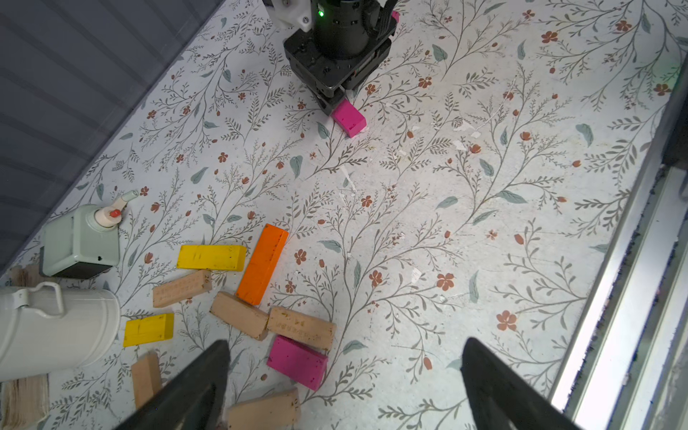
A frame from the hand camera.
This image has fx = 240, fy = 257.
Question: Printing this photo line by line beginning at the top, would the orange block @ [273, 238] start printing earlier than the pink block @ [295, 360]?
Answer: yes

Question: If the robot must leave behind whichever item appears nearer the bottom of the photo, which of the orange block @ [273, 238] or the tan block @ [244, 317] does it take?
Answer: the orange block

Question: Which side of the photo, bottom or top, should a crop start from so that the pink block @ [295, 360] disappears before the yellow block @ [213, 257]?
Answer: bottom

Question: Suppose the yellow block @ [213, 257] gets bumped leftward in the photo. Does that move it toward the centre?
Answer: no

